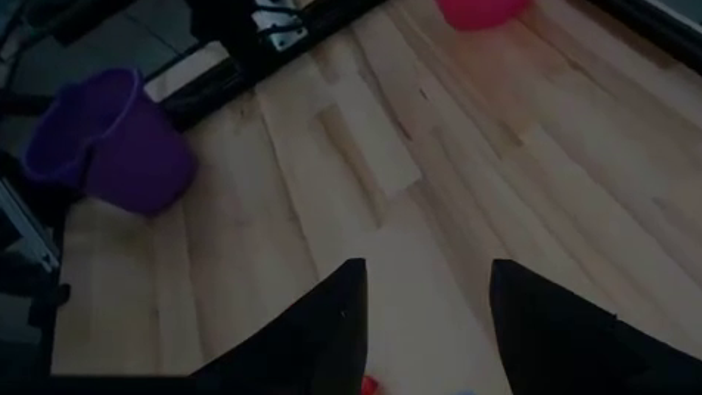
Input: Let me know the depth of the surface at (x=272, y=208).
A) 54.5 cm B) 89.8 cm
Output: A)
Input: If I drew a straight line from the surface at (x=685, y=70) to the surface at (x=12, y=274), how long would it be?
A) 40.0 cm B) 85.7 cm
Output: B)
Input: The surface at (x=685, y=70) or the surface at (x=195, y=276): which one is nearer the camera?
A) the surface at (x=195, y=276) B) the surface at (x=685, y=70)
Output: B)
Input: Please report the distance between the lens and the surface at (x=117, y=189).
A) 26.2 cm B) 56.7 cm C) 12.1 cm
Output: B)
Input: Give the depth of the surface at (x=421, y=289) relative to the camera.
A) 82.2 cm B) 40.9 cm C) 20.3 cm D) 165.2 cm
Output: B)
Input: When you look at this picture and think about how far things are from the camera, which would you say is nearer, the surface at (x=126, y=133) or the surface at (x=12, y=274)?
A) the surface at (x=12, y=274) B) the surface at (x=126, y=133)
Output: B)
